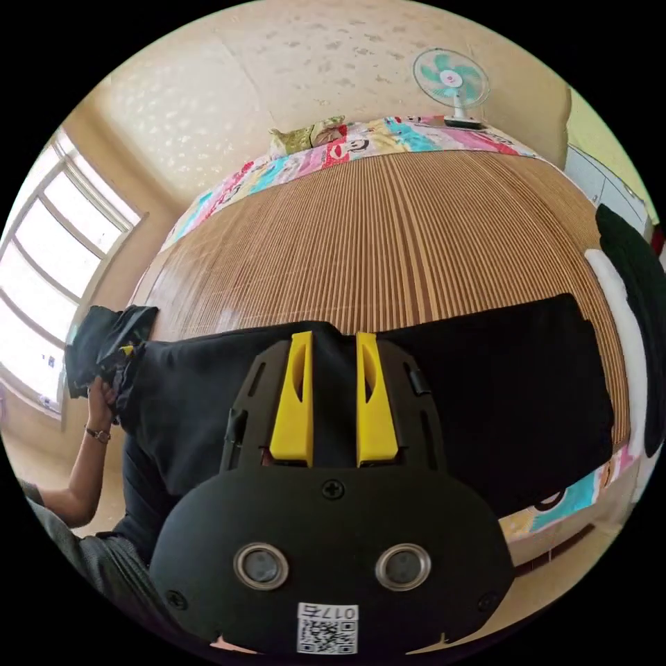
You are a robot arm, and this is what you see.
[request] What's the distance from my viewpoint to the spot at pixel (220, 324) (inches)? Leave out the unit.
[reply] 14.5
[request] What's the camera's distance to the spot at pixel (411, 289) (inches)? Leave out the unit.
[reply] 10.3
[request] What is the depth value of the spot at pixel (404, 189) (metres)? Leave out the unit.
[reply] 0.357
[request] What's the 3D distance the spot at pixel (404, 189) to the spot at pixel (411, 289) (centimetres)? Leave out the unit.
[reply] 30.1
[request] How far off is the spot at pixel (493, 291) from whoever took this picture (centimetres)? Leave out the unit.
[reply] 21.5
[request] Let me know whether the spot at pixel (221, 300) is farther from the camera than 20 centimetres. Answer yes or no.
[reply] Yes.
